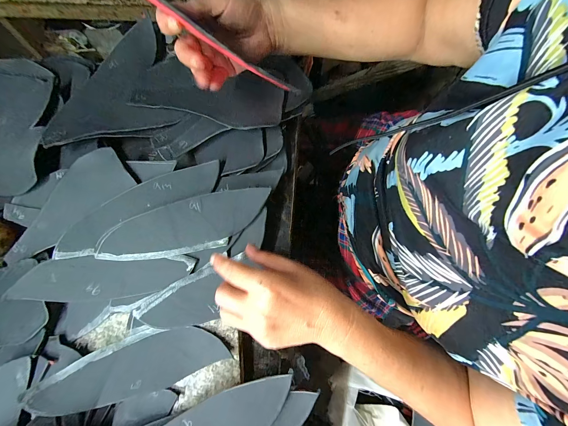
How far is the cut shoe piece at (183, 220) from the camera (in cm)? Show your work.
Opposite edges: (99, 244), (262, 208)
Actual size ≈ 21.5 cm
Size in the image = √((262 − 99)² + (244 − 208)²) = 167 px
Focal length ≈ 240 px
Distance from the camera = focal length × actual size ÷ size in the image = 240 × 21.5 ÷ 167 = 30.9 cm
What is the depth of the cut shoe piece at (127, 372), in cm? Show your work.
Opposite edges: (25, 408), (226, 346)
Actual size ≈ 25.1 cm
Size in the image = √((226 − 25)² + (408 − 346)²) = 210 px
Distance from the camera = focal length × actual size ÷ size in the image = 240 × 25.1 ÷ 210 = 28.7 cm
